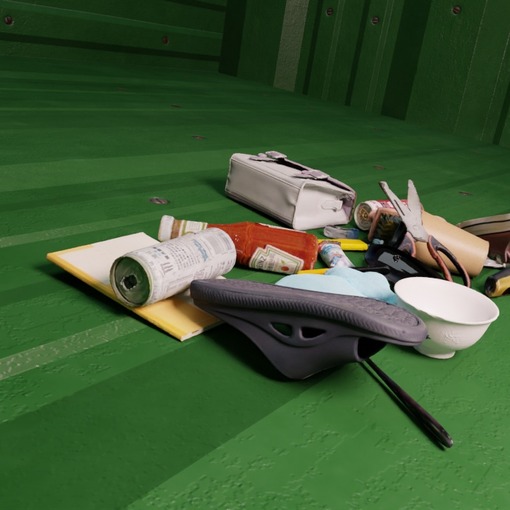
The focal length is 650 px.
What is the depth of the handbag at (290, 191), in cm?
115.0
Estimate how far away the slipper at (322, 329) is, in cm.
64.4
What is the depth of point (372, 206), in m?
1.147
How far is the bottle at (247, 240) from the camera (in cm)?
85.6
